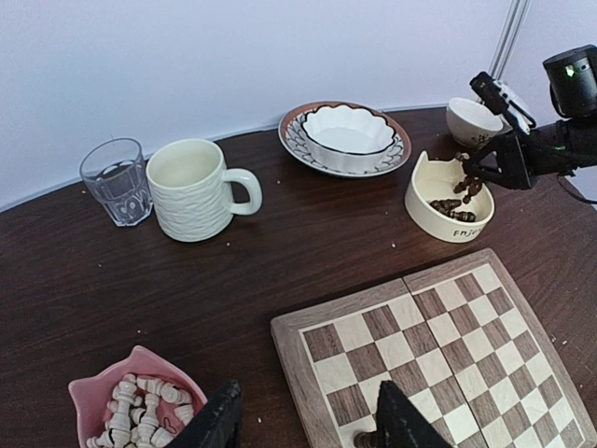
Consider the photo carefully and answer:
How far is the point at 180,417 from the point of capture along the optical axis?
0.218 m

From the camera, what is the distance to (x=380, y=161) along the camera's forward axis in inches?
16.55

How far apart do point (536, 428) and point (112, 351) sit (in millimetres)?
439

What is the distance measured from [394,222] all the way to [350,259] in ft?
0.290

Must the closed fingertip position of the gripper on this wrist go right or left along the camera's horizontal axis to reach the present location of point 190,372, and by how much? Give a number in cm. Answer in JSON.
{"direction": "left", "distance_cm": 11.2}

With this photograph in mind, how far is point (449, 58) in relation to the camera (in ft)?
1.913

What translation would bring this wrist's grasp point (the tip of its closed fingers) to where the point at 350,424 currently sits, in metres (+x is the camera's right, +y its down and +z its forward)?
(0.035, 0.105, 0.133)

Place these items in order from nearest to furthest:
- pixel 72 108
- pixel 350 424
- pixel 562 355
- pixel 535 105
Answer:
pixel 350 424 < pixel 562 355 < pixel 72 108 < pixel 535 105

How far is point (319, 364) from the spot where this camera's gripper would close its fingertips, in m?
0.177

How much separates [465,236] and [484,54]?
1.831ft

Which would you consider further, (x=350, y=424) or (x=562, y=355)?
(x=562, y=355)

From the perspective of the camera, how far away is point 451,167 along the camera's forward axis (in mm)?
433

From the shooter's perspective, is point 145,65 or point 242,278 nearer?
point 242,278

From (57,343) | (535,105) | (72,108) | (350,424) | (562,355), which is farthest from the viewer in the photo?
(535,105)

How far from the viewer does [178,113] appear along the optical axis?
454 mm

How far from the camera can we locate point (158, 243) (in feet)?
1.171

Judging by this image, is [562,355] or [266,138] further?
[266,138]

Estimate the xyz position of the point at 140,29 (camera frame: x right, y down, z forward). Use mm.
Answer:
(-230, -281, 330)

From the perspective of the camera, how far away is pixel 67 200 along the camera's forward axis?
0.393 meters

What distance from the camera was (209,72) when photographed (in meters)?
0.427

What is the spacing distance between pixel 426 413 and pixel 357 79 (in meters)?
0.550

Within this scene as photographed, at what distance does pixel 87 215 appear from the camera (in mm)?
378

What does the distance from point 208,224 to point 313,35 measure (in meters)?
0.353

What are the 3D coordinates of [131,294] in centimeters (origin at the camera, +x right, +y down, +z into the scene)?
(-19.7, 6.9, 31.1)

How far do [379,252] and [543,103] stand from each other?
63.3 cm

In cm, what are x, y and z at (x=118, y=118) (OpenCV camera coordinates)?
(-29.4, -18.0, 40.9)

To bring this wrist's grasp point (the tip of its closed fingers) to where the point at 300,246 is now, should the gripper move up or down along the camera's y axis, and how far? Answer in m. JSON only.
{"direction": "up", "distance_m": 0.037}
